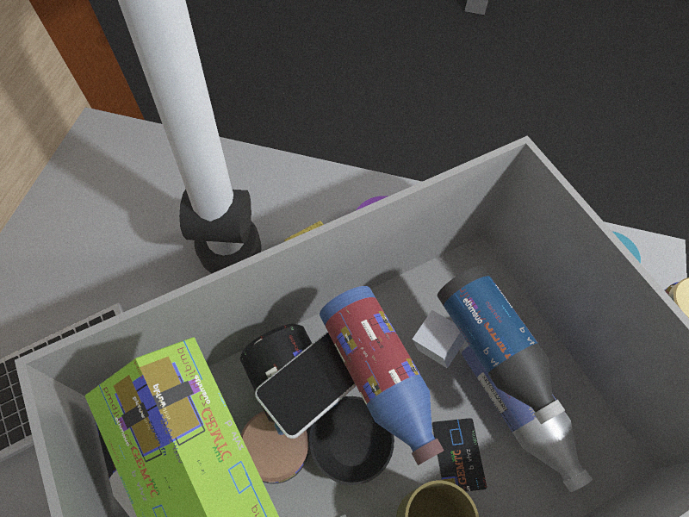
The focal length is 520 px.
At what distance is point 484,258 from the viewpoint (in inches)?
31.26

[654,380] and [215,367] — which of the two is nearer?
[654,380]

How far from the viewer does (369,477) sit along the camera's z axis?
619mm

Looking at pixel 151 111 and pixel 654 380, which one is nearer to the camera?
pixel 654 380

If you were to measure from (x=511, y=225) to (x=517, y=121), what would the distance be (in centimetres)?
126.1

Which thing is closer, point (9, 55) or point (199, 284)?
point (199, 284)

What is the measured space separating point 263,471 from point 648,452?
48.0 cm

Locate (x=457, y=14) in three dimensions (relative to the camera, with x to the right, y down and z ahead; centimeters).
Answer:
(45.9, -99.0, 211.2)

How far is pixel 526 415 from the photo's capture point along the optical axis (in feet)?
2.05

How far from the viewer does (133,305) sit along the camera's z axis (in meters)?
0.76

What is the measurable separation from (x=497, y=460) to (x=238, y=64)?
5.720 ft

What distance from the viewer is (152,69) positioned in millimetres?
487

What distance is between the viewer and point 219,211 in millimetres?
666

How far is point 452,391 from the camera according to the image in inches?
27.50

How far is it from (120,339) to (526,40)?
79.05 inches

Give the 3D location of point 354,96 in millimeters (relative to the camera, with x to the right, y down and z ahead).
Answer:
(36, -591, 1896)

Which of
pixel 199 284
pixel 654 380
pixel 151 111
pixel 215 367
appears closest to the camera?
pixel 199 284

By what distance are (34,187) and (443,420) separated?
73.5 centimetres

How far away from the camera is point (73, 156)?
882mm

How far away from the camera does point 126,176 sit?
0.86 metres

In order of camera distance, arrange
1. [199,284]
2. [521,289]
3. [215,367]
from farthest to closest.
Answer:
[521,289]
[215,367]
[199,284]

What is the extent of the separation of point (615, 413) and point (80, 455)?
64.1 centimetres

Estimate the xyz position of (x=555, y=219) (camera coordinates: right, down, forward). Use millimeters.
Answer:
(255, -47, 629)
